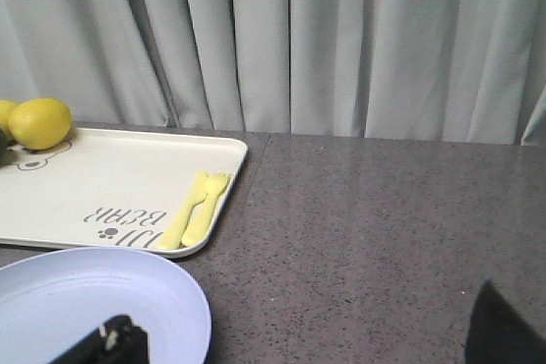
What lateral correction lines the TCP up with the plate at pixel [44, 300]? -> Left 22.1 cm
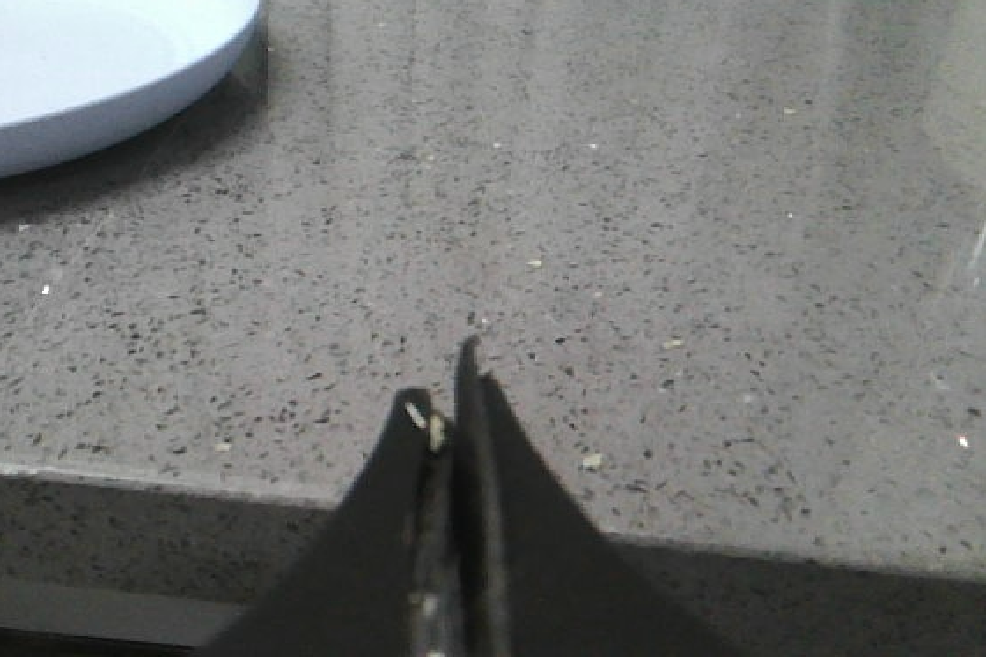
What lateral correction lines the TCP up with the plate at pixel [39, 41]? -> Left 16.9 cm
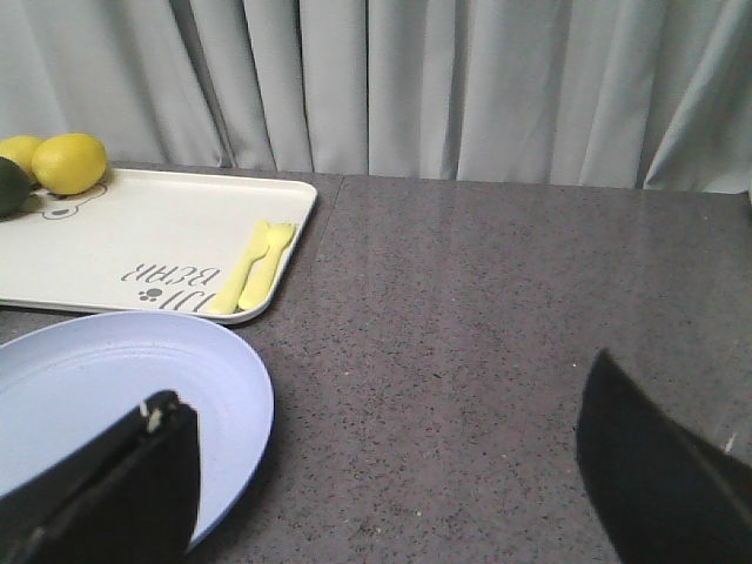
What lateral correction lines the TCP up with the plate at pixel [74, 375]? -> Left 22.0 cm
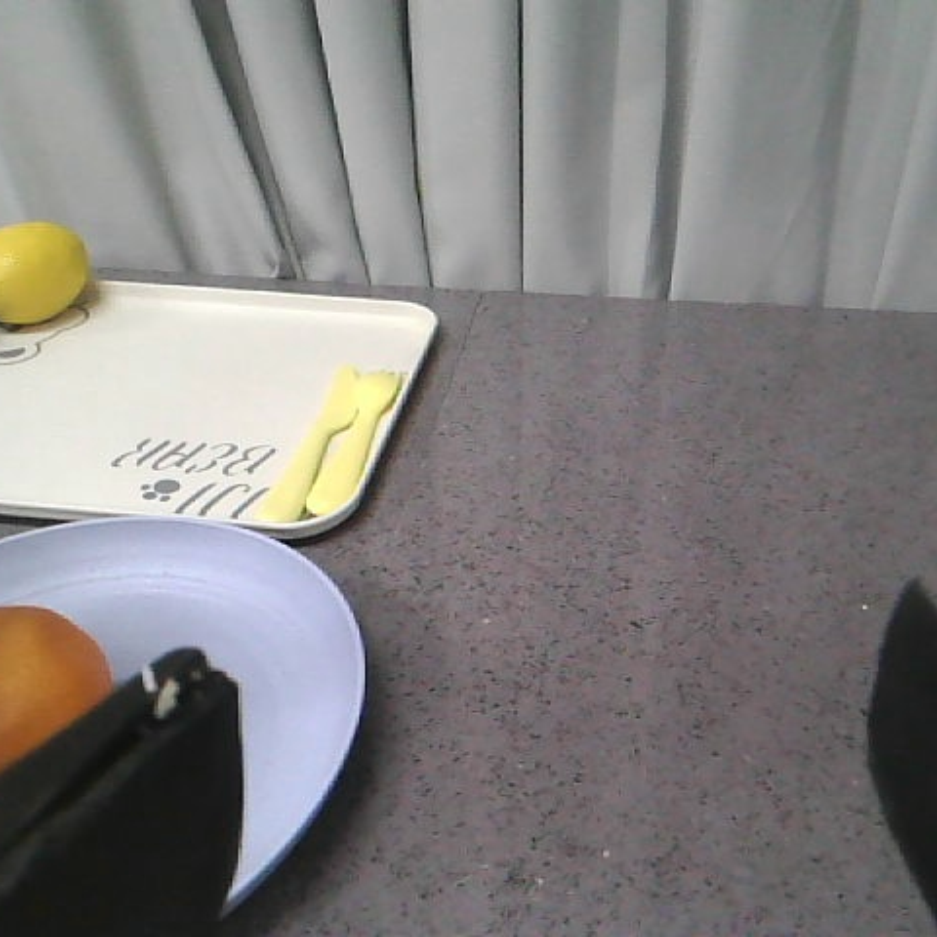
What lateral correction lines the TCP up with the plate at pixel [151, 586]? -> Left 17.6 cm
